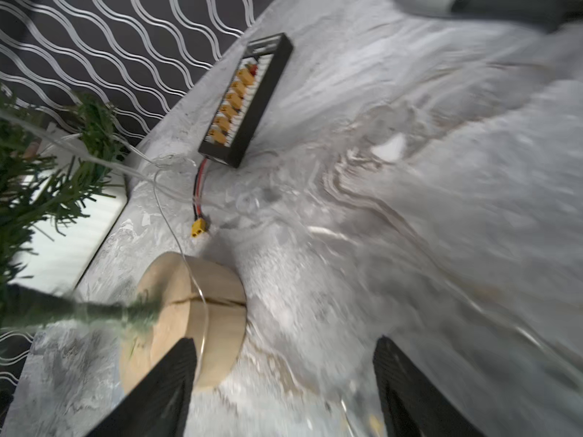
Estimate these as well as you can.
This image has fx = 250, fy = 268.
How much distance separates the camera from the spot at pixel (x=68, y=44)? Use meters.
0.411
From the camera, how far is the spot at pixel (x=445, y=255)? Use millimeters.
123
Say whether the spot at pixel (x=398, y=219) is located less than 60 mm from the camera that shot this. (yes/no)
No
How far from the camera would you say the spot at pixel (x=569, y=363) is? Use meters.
0.090
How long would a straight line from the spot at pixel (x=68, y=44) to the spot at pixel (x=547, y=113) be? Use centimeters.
63.2
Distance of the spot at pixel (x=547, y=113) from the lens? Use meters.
0.116
